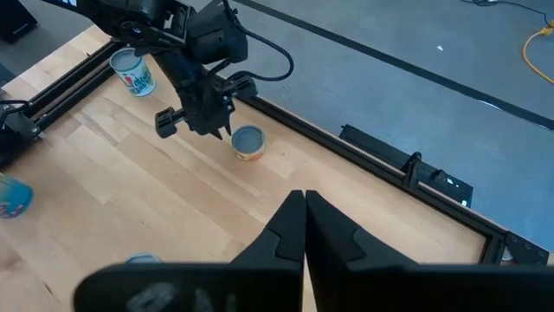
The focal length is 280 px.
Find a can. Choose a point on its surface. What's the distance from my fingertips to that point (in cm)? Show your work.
Where the fingertips would meet: at (303, 202), depth ~ 10.9 cm
Can: at (130, 66), depth ~ 58.0 cm
Ahead = object depth - fingertip depth = 58.0 - 10.9 = 47.1 cm
Right of the fingertips ~ -31.3 cm
Down from the fingertips ~ -20.2 cm
Straight-line distance = sqrt(ahead**2 + right**2 + down**2) = sqrt(47.1**2 + (-31.3)**2 + (-20.2)**2) = 60.1 cm
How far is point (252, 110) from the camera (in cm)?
61.5
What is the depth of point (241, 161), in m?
0.56
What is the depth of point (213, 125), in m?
0.47
